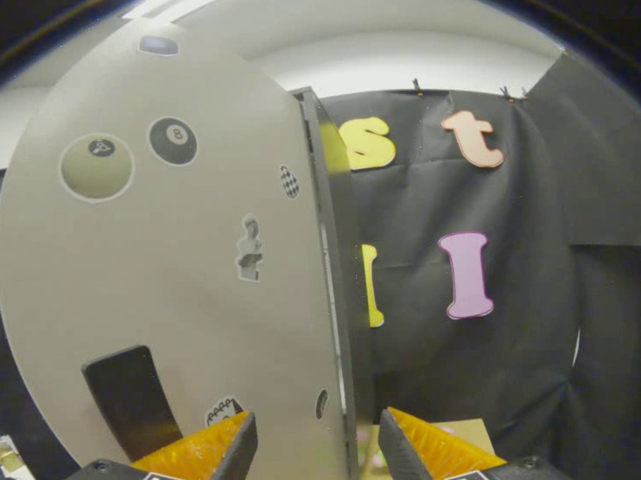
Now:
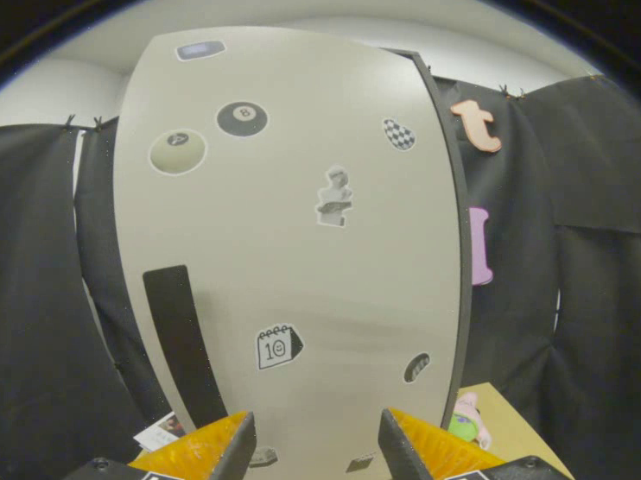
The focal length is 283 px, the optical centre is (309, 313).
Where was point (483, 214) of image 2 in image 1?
[479, 239]
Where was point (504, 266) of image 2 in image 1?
[512, 294]
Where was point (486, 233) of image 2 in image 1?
[485, 260]
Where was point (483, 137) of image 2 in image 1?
[480, 152]
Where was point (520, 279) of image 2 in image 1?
[532, 307]
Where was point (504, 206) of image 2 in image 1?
[509, 227]
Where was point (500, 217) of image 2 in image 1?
[505, 240]
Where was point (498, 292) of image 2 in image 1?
[506, 323]
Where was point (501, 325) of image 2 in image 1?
[508, 357]
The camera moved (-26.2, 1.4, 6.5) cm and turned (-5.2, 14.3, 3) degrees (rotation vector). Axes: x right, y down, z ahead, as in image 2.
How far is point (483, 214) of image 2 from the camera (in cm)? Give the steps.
In image 1: (479, 239)
Lens distortion: too large to triangulate
Depth ≈ 81.3 cm
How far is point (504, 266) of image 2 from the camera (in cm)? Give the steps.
In image 1: (512, 294)
Lens distortion: too large to triangulate
Depth ≈ 86.8 cm
